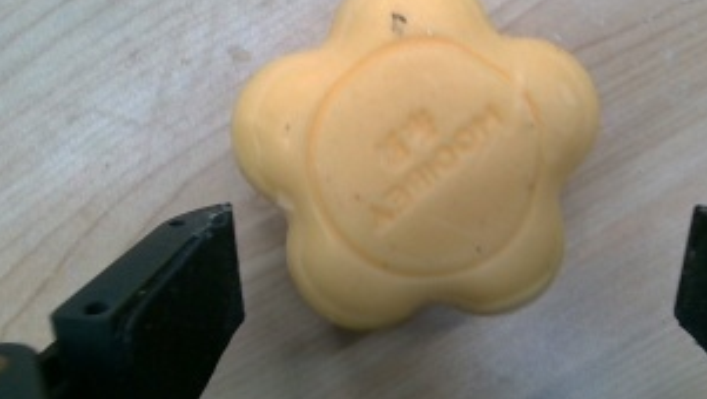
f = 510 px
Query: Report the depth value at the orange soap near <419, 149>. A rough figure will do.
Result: 8 cm
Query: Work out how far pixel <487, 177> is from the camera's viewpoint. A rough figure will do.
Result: 8 cm
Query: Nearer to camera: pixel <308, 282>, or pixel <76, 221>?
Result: Pixel <308, 282>
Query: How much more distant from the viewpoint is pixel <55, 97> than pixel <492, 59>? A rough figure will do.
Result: 4 cm
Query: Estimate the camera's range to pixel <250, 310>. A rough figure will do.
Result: 12 cm
